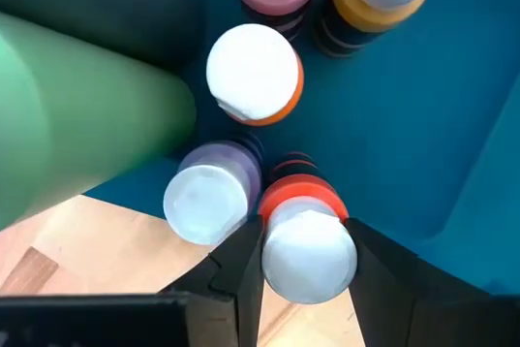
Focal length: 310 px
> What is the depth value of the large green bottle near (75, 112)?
2.6 inches
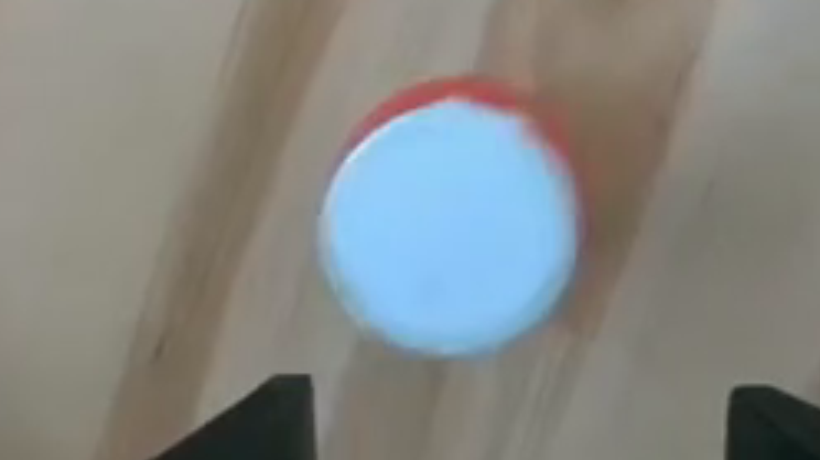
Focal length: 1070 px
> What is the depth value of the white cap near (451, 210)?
4.4 inches
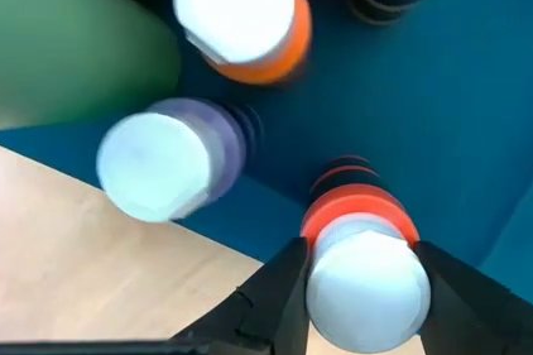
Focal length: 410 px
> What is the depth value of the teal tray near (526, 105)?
7.9 inches
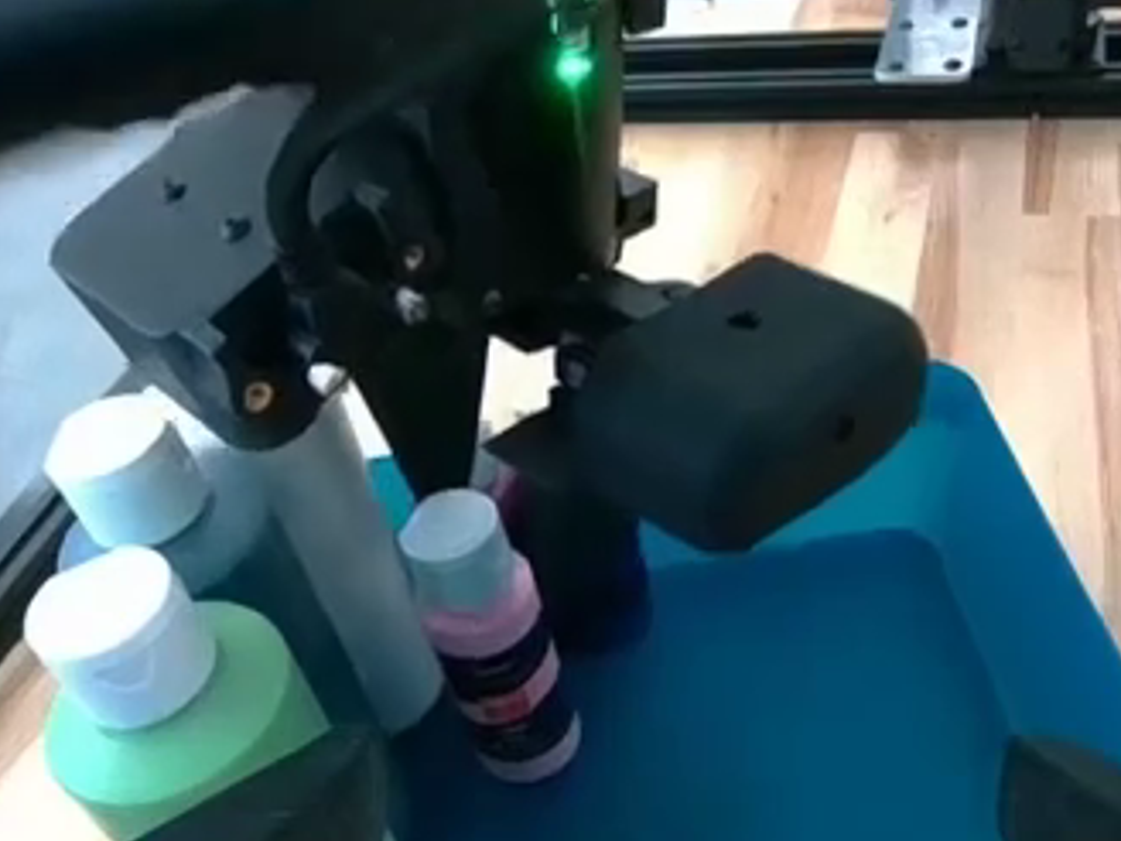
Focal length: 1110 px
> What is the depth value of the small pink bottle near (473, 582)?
11.3 inches
